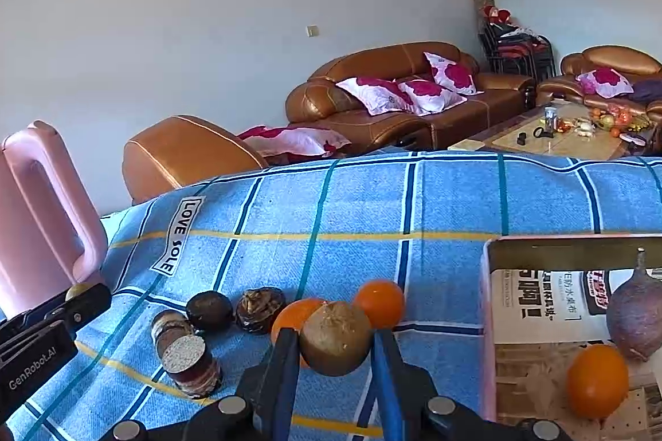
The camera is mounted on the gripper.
Nudge the brown round fruit at (335,337) a little rightward in the picture: are the orange at (596,375) and the brown round fruit at (335,337) then further apart or closer together?
closer together
If the robot grabbed the brown round fruit at (335,337) when it meant to grab the orange at (596,375), did it err to the right or left?
left
